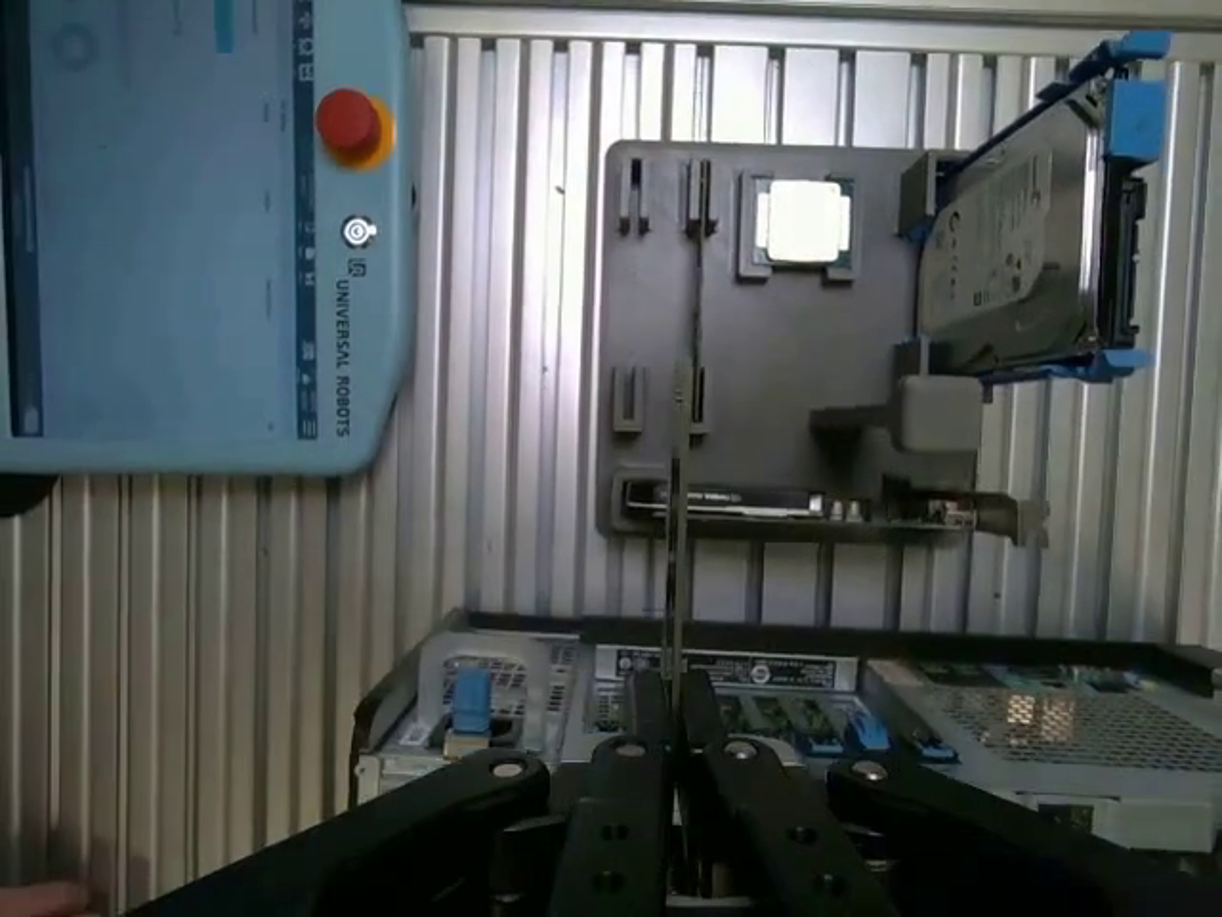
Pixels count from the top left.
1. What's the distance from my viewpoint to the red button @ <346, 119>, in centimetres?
35.5 centimetres.
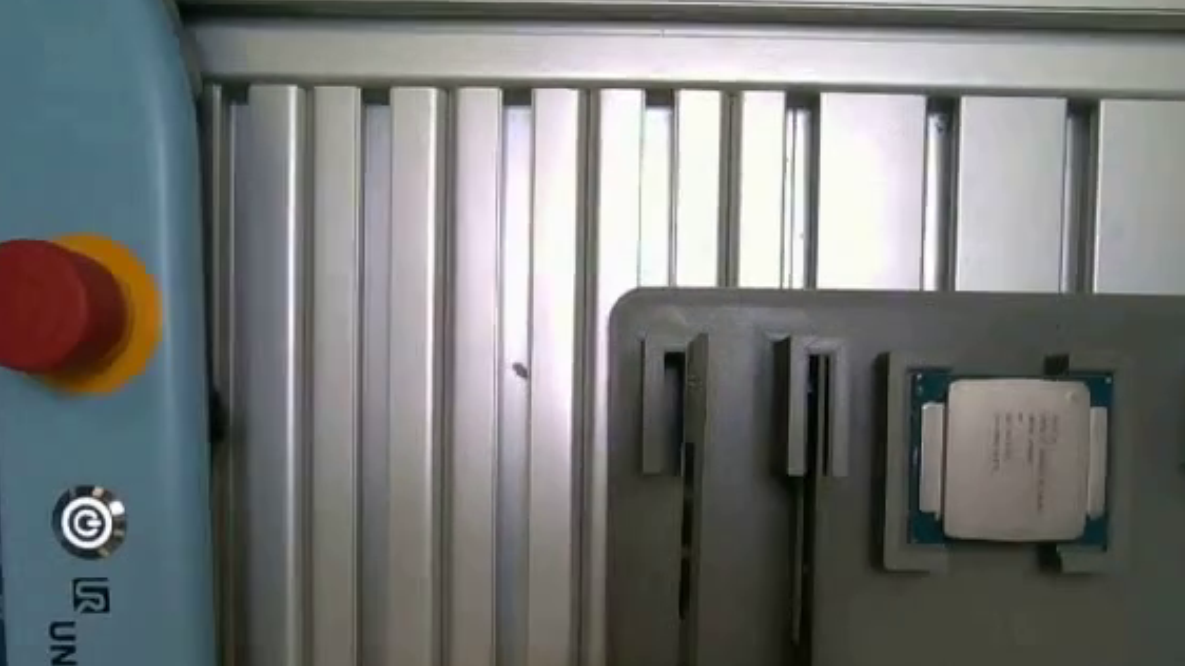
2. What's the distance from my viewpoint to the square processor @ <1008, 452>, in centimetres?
21.3 centimetres.
